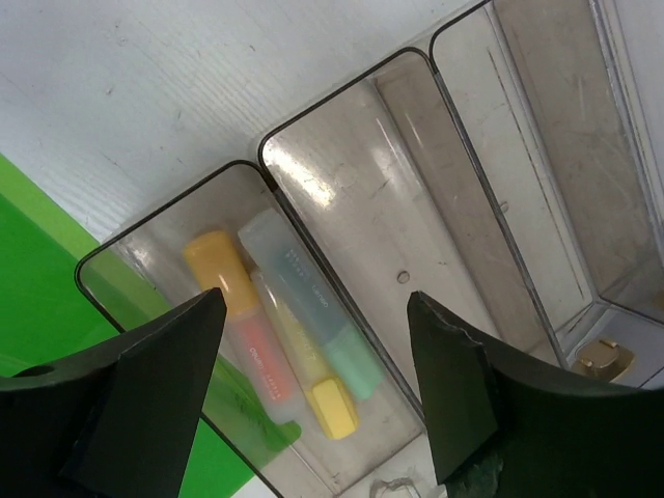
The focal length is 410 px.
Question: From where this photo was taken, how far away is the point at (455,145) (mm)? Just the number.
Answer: 233

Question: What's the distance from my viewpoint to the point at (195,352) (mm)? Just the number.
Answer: 121

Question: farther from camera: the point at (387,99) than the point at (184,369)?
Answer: Yes.

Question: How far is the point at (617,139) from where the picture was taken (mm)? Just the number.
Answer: 204

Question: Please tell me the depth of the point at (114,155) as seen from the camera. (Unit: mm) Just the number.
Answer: 188

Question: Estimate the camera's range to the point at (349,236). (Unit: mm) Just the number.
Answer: 228

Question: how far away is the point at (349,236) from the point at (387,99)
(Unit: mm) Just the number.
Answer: 76

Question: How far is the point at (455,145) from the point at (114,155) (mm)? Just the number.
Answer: 179

